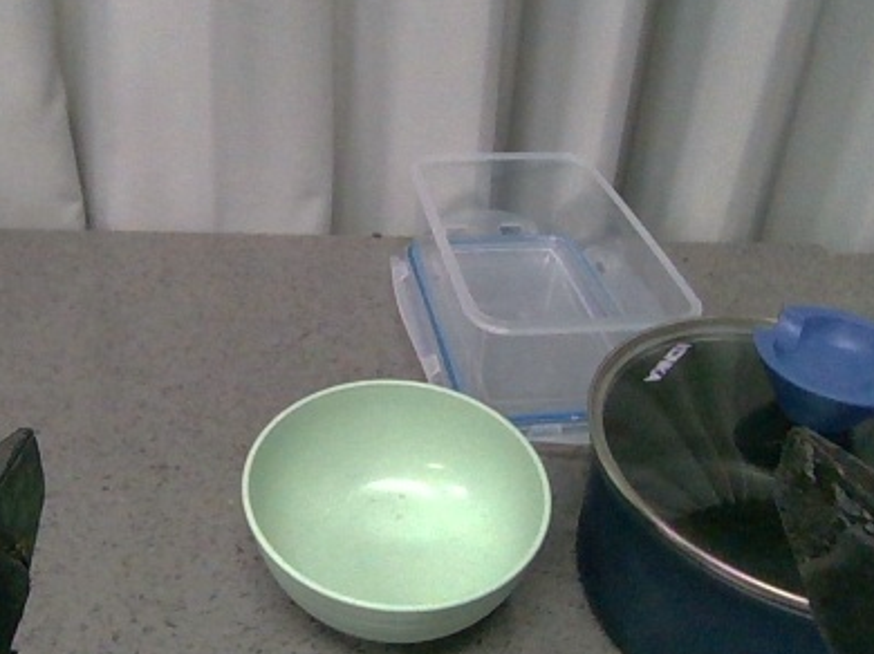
Q1. How far ahead of the fingertips, along the gripper's axis, is the pot at pixel x=689, y=574 in millimeters?
A1. 148

Q2. For alignment with the pot at pixel x=689, y=574, what lateral step should the arm take in millimeters?
A2. 128 to the right

Q3. Up or down from the gripper's aim in the wrist cam: how far to the pot at pixel x=689, y=574 in millimeters?
A3. 197 down

